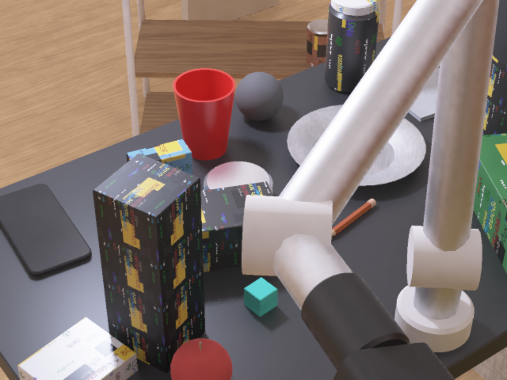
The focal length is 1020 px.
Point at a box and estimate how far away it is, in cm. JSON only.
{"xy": [151, 257], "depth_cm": 95.2}
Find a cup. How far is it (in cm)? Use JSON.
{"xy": [204, 115], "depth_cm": 128.0}
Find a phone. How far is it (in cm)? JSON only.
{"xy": [41, 230], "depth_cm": 120.9}
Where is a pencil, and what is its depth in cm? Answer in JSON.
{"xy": [353, 217], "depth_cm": 123.3}
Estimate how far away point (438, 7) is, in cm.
86.6
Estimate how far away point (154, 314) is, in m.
1.001
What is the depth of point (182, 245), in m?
0.979
